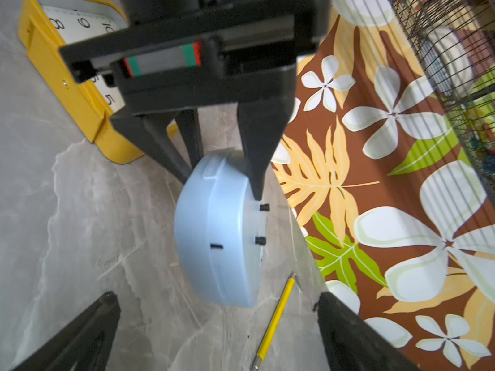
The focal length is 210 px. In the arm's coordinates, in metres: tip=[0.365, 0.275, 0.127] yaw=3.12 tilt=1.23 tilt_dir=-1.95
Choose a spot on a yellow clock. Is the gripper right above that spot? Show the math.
Yellow clock: pixel (93, 99)
Where the gripper would land: (114, 319)
Gap right in the image ≈ -0.077 m
Gap up in the image ≈ 0.136 m
Image right, in the arm's axes = (cos(yaw), sin(yaw)) = (cos(3.12), sin(3.12)) = (-1.000, 0.022)
Image up, in the arm's axes = (-sin(yaw), cos(yaw)) = (-0.022, -1.000)
Move = gap right · image right + gap up · image up = -0.077 · (-1.000, 0.022) + 0.136 · (-0.022, -1.000) = (0.074, -0.138) m
New position = tip + move = (0.365, 0.275) + (0.074, -0.138) = (0.439, 0.137) m
Length of the move = √(0.074² + (-0.138)²) = 0.157 m
Lined up (within 0.02 m)? 0.157 ≥ 0.02, so no
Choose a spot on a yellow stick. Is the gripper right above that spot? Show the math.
Yellow stick: pixel (266, 342)
Where the gripper would land: (114, 319)
Gap right in the image ≈ 0.191 m
Gap up in the image ≈ -0.012 m
Image right, in the arm's axes = (cos(yaw), sin(yaw)) = (cos(3.12), sin(3.12)) = (-1.000, 0.022)
Image up, in the arm's axes = (-sin(yaw), cos(yaw)) = (-0.022, -1.000)
Move = gap right · image right + gap up · image up = 0.191 · (-1.000, 0.022) + (-0.012) · (-0.022, -1.000) = (-0.191, 0.016) m
New position = tip + move = (0.365, 0.275) + (-0.191, 0.016) = (0.174, 0.291) m
Length of the move = √((-0.191)² + 0.016²) = 0.192 m
Lined up (within 0.02 m)? 0.192 ≥ 0.02, so no
